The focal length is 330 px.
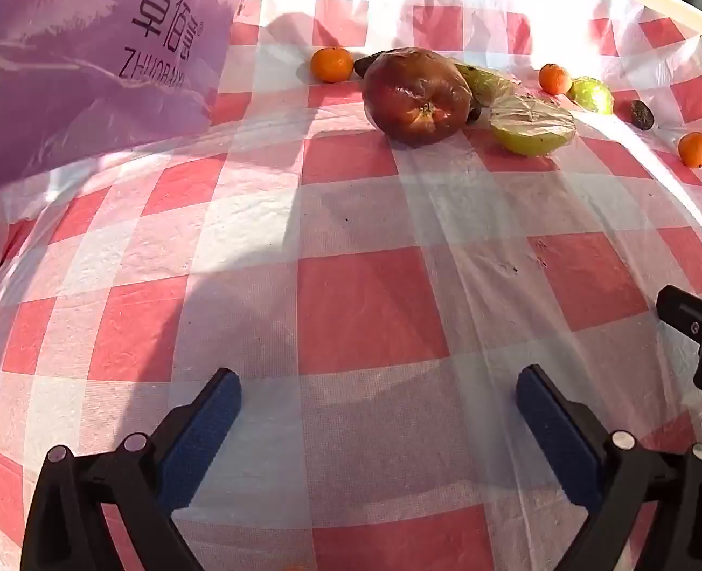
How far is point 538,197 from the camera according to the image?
167 millimetres

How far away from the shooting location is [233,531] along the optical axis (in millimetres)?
85

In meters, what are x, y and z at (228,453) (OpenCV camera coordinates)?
(-0.045, 0.059, 0.102)

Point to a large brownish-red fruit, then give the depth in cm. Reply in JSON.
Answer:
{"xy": [415, 94], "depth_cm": 15.7}

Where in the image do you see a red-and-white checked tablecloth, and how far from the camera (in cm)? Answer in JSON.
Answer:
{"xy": [370, 302], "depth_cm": 13.5}

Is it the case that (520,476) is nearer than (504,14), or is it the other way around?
(520,476)

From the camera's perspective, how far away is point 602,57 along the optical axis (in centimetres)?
24.7

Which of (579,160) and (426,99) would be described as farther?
(579,160)

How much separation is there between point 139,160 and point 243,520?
0.28 m

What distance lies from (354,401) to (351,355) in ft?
0.06

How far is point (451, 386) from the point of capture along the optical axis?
0.365 feet

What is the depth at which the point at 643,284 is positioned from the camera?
0.414 ft

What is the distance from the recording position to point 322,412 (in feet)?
0.36

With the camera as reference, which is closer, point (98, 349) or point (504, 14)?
point (98, 349)

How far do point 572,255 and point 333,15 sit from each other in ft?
0.99

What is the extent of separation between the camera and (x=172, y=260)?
6.22 inches

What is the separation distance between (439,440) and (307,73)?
325 mm

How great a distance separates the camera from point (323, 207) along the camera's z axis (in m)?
0.17

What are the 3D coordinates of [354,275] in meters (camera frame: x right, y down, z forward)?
(0.001, -0.004, 0.143)
